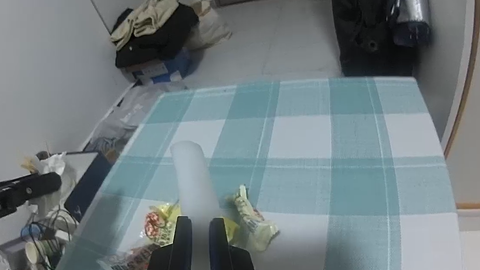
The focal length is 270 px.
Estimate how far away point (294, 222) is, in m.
0.23
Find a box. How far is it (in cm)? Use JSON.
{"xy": [156, 70], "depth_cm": 140.3}
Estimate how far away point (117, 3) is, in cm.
129.8
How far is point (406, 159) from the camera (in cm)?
21.8
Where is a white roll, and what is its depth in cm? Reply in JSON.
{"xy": [197, 199], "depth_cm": 13.7}
